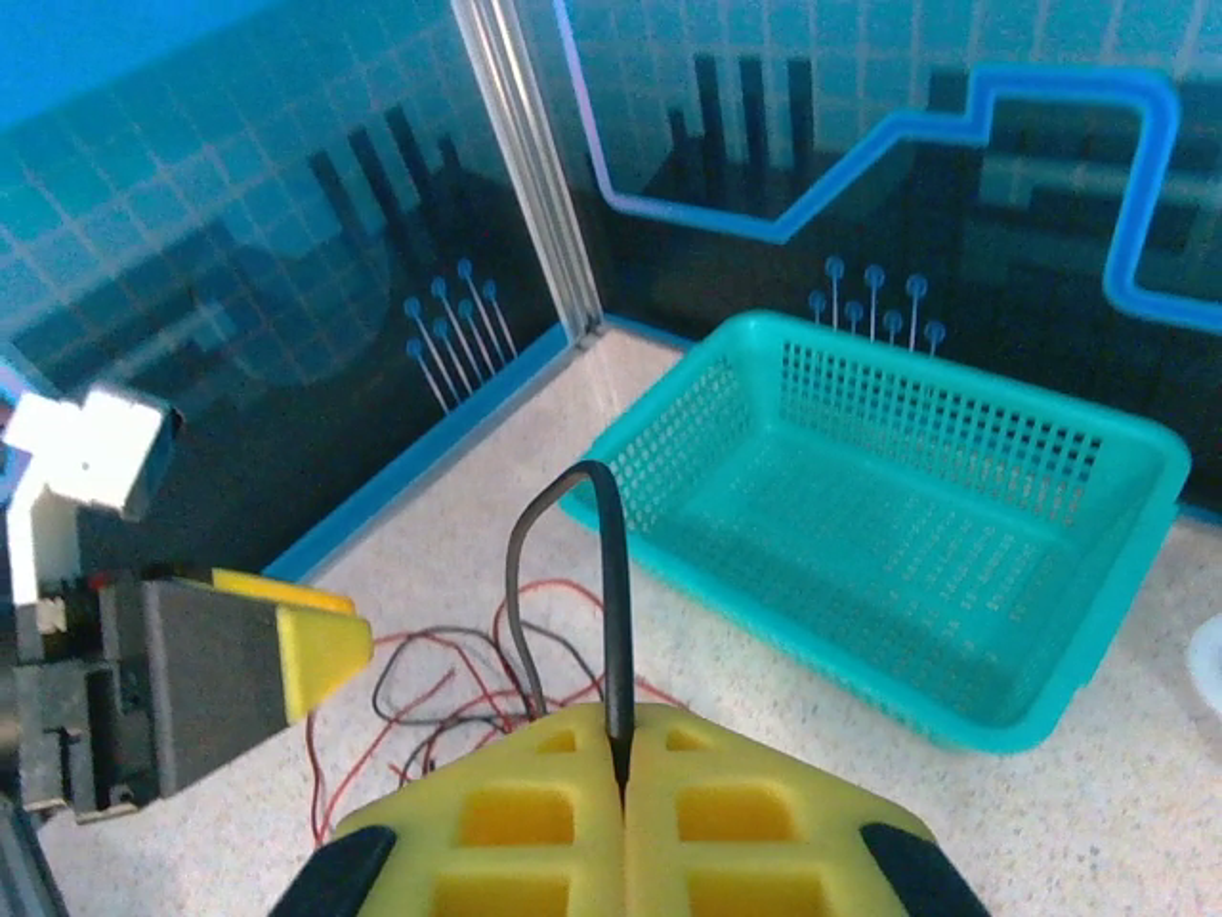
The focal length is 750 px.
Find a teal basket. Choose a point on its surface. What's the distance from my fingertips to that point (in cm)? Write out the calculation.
Where the fingertips would meet: at (624, 744), depth ≈ 9.3 cm
Teal basket: at (940, 530), depth ≈ 57.7 cm
Forward = object depth - fingertip depth = 57.7 - 9.3 = 48.4 cm
Right of the fingertips ≈ 25.2 cm
Down from the fingertips ≈ 1.5 cm
Straight-line distance = sqrt(forward^2 + right^2 + down^2) = sqrt(48.4^2 + 25.2^2 + 1.5^2) = 54.6 cm
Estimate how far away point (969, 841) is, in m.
0.43
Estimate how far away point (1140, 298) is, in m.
0.49
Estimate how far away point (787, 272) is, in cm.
68.2
